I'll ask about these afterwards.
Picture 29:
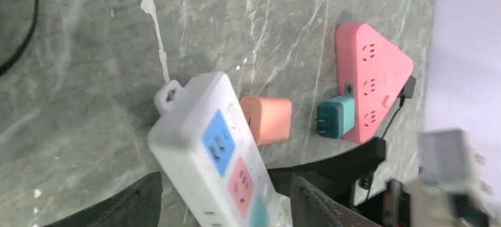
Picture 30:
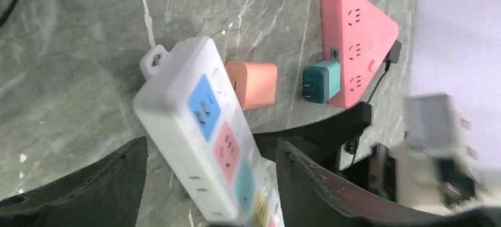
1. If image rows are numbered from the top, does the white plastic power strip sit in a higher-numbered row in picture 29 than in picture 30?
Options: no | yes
yes
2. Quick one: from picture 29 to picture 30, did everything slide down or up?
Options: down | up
up
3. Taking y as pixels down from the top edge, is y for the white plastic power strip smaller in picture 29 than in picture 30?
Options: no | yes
no
